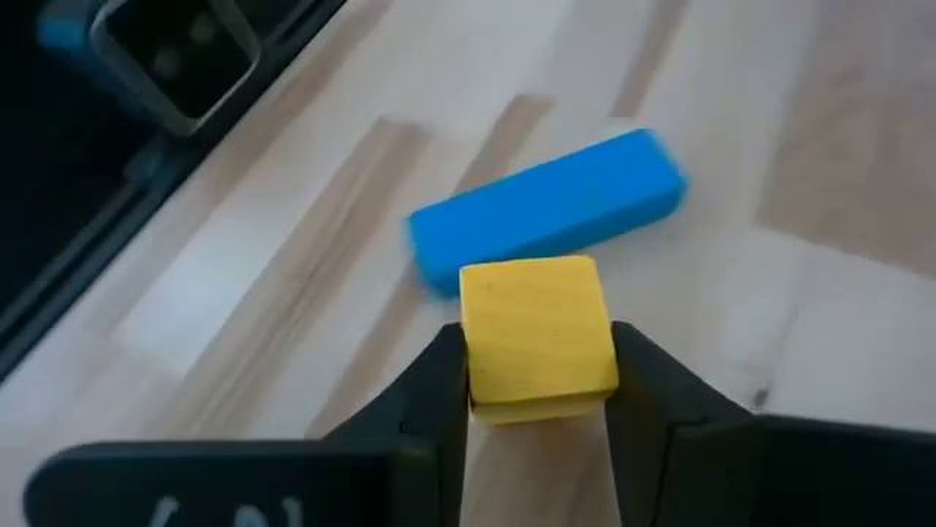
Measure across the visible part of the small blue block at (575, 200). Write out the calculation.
Physical span ≈ 7.5 cm
Edges: (415, 260), (674, 164)
Apparent span = √((674 - 415)² + (260 - 164)²) = 276 px
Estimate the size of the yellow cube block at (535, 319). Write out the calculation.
Physical span ≈ 3.3 cm
Edges: (528, 259), (548, 418)
Apparent span = √((548 - 528)² + (418 - 259)²) = 160 px
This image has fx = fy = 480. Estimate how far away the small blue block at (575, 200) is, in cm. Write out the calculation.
Depth = focal length · physical span / apparent span = 480 · 7.5 / 276 = 13.0 cm
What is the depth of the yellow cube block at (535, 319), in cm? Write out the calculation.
Depth = focal length · physical span / apparent span = 480 · 3.3 / 160 = 9.9 cm
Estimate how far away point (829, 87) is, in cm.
15.4
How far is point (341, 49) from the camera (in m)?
0.194
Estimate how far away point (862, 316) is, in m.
0.119
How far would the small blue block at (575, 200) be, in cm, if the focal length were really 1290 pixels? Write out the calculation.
Depth = focal length · physical span / apparent span = 1290 · 7.5 / 276 = 35.1 cm
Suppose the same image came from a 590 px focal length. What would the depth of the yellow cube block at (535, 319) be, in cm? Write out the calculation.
Depth = focal length · physical span / apparent span = 590 · 3.3 / 160 = 12.2 cm
